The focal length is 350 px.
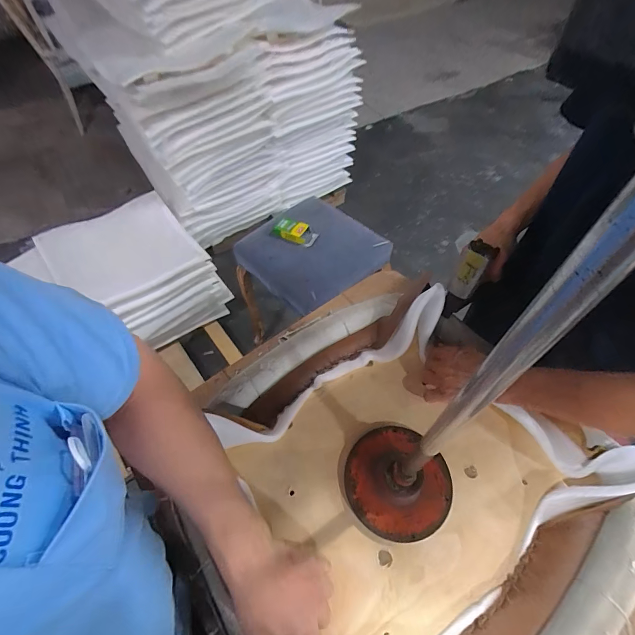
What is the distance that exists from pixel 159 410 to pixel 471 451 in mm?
439

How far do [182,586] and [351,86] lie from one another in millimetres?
2103

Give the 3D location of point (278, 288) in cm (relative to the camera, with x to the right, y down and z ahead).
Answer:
(-13.8, -10.2, 125.1)

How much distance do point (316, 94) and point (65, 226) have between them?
4.559 ft

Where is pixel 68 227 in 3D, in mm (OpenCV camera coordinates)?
(-1218, -439, 1732)

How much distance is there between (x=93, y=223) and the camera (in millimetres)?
1761

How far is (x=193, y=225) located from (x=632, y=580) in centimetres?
200.5

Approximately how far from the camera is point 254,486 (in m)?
0.498

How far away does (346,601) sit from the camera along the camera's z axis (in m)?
0.434

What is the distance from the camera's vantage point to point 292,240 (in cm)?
128.3

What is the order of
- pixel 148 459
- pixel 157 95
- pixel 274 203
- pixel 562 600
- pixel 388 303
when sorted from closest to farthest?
pixel 148 459 → pixel 562 600 → pixel 388 303 → pixel 157 95 → pixel 274 203

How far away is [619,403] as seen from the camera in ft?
1.286

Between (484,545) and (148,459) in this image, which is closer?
(148,459)

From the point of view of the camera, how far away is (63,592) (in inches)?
7.83

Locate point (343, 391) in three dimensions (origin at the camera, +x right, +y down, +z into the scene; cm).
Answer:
(4.3, 12.0, 57.4)

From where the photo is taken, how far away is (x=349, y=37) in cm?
161.9

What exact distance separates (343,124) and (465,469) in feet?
6.507

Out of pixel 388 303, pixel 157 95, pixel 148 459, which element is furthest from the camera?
pixel 157 95

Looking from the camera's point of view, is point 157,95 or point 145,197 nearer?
point 157,95

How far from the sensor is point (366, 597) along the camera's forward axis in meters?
0.434

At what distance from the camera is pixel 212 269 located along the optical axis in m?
1.629

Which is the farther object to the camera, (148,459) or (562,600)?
(562,600)

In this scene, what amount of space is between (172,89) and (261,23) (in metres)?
0.515
